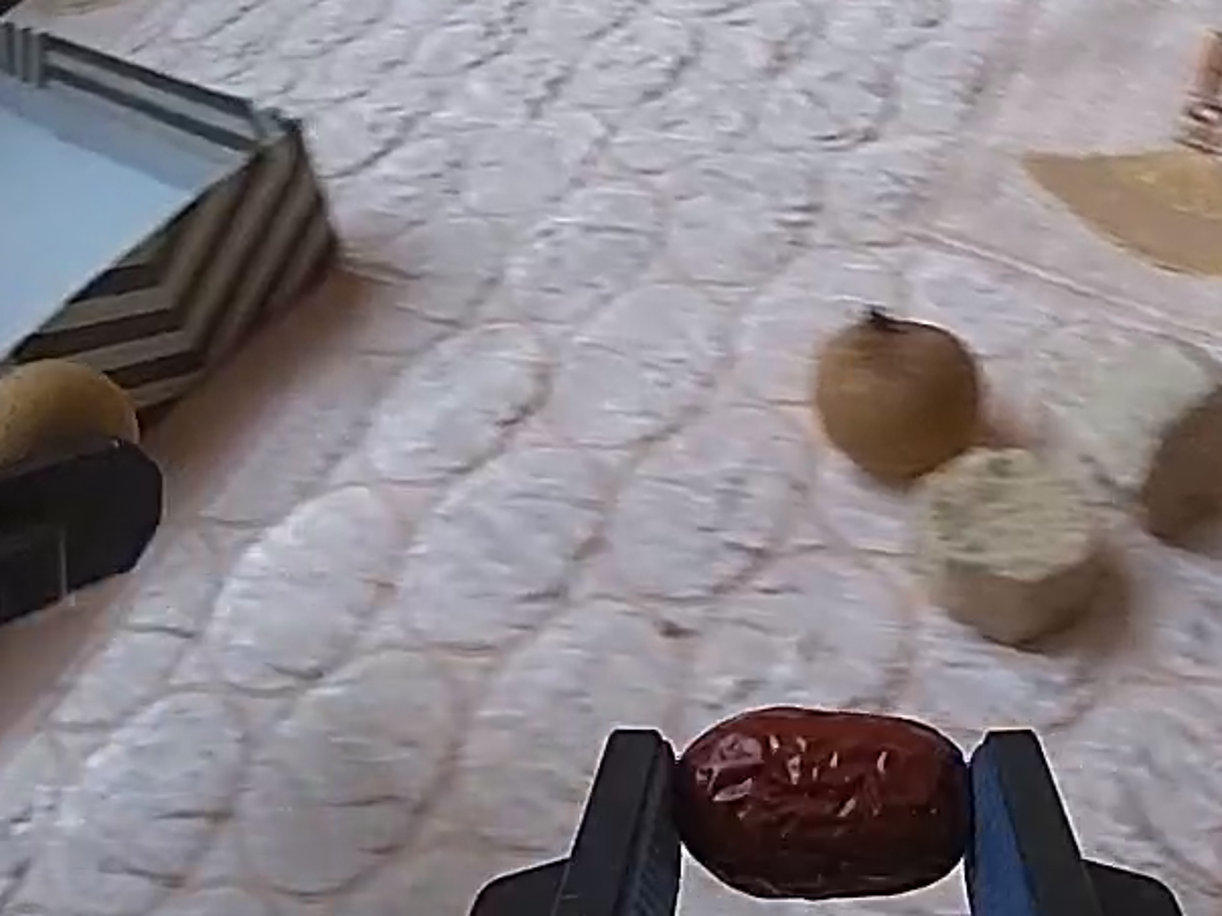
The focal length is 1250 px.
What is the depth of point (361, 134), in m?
0.295
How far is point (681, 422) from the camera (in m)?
0.225
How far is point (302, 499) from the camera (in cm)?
21.5
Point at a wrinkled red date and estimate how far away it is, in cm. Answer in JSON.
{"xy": [825, 803], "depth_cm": 11.6}
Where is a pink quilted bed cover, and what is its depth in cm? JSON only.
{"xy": [584, 232], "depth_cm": 26.0}
